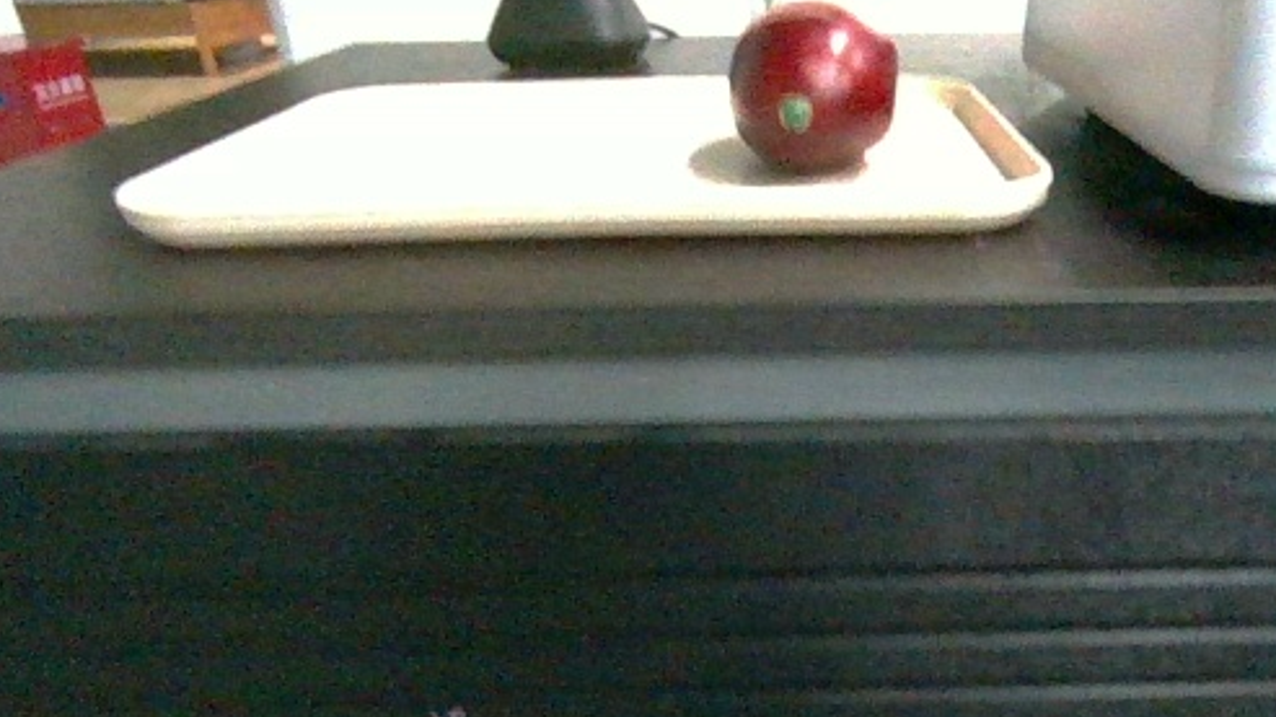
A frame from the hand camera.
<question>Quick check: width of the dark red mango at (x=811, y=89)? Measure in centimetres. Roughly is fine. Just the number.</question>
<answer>6</answer>
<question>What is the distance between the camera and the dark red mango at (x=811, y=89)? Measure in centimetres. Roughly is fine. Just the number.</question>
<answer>35</answer>
